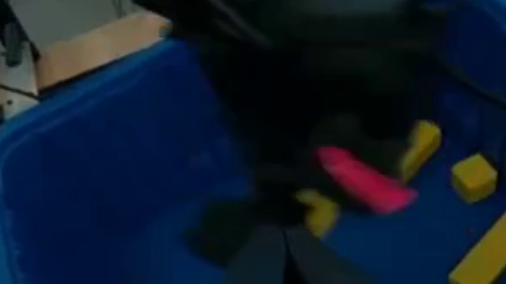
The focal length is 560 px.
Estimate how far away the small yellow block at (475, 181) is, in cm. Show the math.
True size ≈ 4.0 cm
Opposite edges: (464, 159), (483, 197)
Size in the image = sqrt((483 - 464)^2 + (197 - 159)^2) = 42 px
Distance = focal length * true size / size in the image = 560 * 4.0 / 42 = 53.3 cm
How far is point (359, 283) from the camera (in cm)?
7.9
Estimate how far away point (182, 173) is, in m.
0.58
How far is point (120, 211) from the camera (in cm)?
57.8
